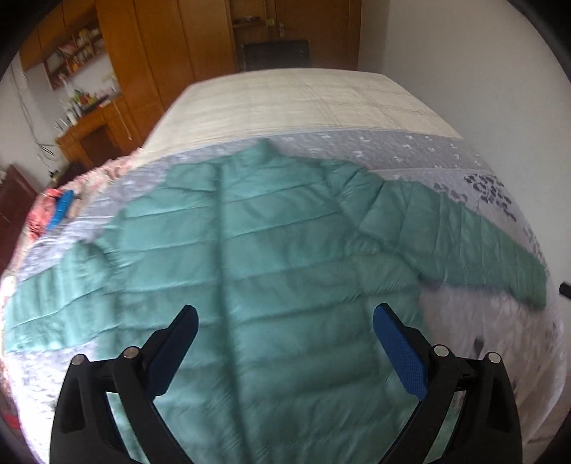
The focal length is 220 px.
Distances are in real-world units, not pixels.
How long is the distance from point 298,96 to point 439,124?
462 millimetres

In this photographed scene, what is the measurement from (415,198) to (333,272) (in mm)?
167

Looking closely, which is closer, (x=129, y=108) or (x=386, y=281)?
(x=386, y=281)

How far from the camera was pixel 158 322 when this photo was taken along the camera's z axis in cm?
20.3

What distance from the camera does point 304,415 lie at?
15.3 centimetres

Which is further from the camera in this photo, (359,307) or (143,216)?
(143,216)

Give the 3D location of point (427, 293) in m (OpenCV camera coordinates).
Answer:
(0.184, 0.068, 0.234)

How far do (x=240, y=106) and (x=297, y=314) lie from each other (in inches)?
22.10

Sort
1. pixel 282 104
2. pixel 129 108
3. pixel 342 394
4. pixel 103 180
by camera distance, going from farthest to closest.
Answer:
pixel 129 108, pixel 103 180, pixel 282 104, pixel 342 394

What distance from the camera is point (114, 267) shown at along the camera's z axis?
0.799 feet

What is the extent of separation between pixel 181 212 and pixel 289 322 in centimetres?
20.9

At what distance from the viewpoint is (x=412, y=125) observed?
471 mm

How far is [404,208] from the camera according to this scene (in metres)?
0.26

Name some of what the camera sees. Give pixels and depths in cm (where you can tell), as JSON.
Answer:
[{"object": "green quilted puffer jacket", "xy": [257, 250], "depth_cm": 25.4}, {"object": "wooden wardrobe", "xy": [171, 46]}, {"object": "grey-and-white patterned bedspread", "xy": [393, 146], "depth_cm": 39.8}]

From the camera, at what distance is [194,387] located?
0.16 m

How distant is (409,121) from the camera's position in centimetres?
48.6

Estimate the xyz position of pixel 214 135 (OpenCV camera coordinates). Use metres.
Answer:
(-0.160, -0.242, 0.441)

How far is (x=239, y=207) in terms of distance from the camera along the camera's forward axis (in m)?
0.29
